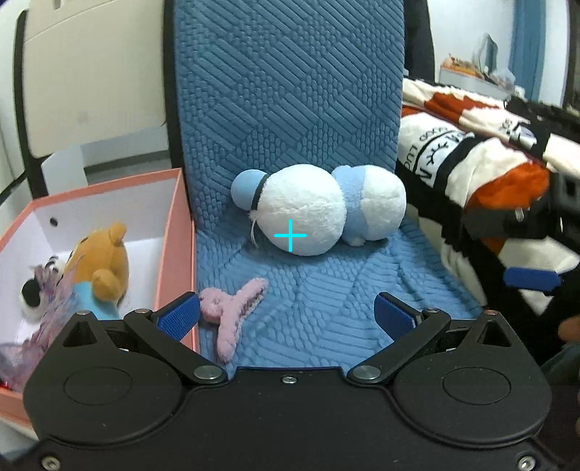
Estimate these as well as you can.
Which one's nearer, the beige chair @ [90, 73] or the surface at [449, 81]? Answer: The beige chair @ [90, 73]
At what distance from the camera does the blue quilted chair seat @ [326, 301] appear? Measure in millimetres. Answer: 352mm
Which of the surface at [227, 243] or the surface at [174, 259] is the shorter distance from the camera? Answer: The surface at [174, 259]
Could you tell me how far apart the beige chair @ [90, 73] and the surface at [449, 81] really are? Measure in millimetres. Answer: 2445mm
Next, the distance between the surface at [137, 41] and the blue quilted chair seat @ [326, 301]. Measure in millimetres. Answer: 504mm
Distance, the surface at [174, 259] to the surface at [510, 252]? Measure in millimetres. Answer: 420mm
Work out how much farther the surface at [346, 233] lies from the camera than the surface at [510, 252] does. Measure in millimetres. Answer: 139mm
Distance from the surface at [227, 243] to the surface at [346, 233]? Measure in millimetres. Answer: 194mm
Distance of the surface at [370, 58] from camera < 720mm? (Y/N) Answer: Y
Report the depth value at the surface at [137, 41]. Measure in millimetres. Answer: 294mm
